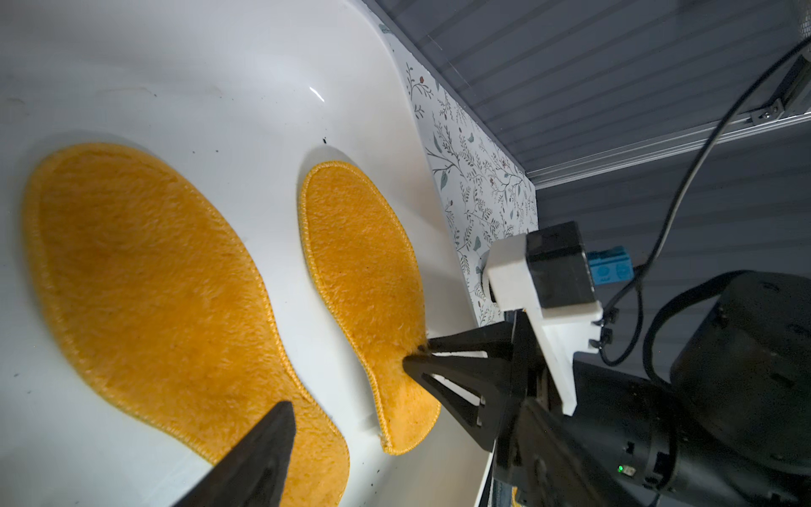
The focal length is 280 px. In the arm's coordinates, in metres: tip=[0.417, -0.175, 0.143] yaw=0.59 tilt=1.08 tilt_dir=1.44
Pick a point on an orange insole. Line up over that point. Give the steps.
Orange insole: at (153, 294)
Where the gripper would land: (255, 382)
Gap right in the image ≈ -0.052 m
Gap up in the image ≈ 0.042 m
Image right, in the arm's axes = (cos(yaw), sin(yaw)) = (cos(0.59), sin(0.59)) = (0.831, 0.556)
Image up, in the arm's axes = (-sin(yaw), cos(yaw)) = (-0.556, 0.831)
Move = gap right × image right + gap up × image up = -0.052 × (0.831, 0.556) + 0.042 × (-0.556, 0.831) = (-0.067, 0.006) m
Goal = tip + move = (0.417, -0.175) + (-0.067, 0.006) = (0.350, -0.169) m
Distance to move = √((-0.067)² + 0.006²) = 0.067 m
Lined up before the move (within 0.02 m)? 0.067 ≥ 0.02, so no
